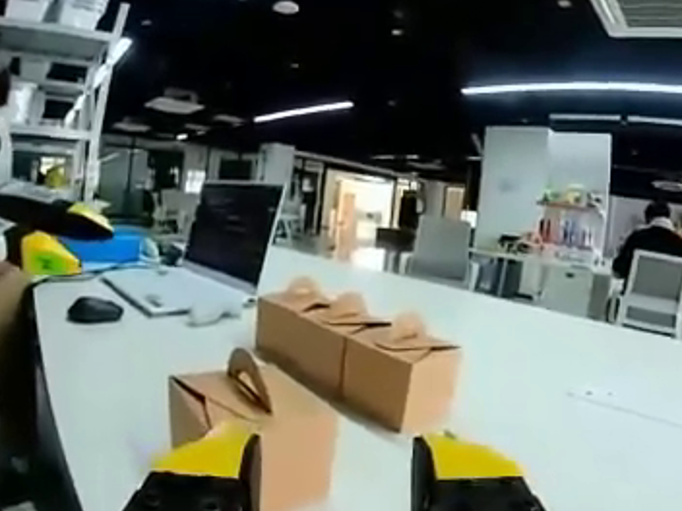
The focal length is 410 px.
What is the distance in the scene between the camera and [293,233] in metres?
5.408

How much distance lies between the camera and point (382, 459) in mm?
348

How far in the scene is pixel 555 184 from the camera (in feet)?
12.507

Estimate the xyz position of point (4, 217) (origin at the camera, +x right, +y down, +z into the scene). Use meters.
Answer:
(-0.303, -0.031, 0.272)

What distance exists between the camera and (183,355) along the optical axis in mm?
525

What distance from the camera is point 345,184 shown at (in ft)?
17.741

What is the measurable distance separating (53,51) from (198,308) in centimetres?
230.3

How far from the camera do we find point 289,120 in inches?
215.88

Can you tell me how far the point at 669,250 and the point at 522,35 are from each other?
7.454 feet

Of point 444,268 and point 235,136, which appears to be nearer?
point 444,268

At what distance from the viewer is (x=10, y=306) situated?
62.0 centimetres

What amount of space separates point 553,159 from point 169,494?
14.996 ft

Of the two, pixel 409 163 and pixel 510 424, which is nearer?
pixel 510 424

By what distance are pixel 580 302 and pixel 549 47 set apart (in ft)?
7.725

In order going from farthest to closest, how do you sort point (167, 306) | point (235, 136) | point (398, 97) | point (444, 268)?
1. point (235, 136)
2. point (398, 97)
3. point (444, 268)
4. point (167, 306)

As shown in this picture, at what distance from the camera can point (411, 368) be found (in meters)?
0.387

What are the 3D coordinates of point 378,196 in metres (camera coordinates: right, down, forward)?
(0.512, -0.798, 5.436)

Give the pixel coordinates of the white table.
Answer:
(679,457)

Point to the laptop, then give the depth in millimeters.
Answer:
(217, 250), 951 millimeters
